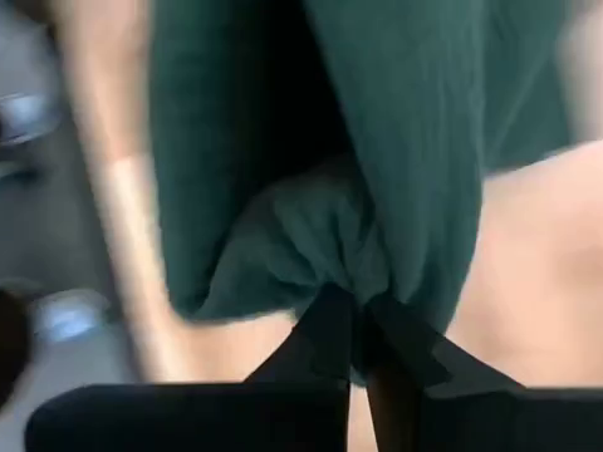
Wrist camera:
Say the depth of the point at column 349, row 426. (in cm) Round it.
30 centimetres
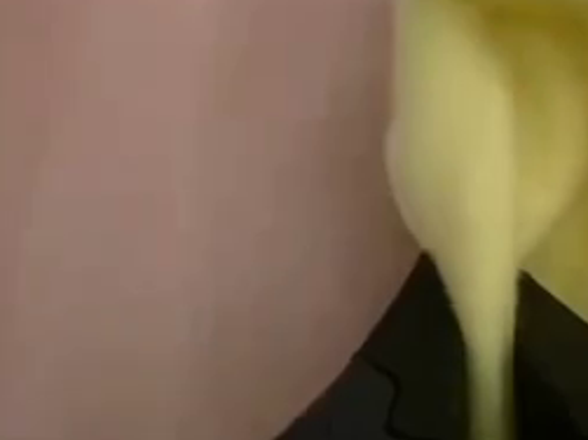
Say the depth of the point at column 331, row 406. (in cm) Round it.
7 centimetres
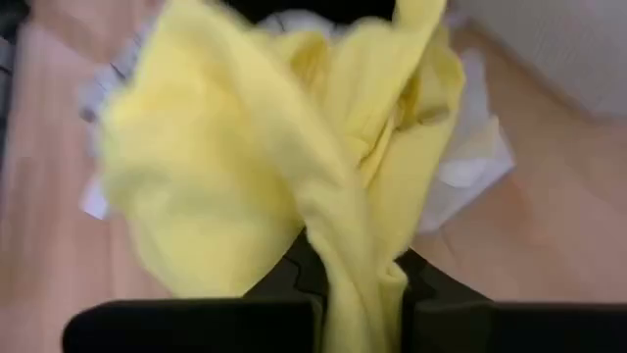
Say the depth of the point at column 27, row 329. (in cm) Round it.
27 centimetres
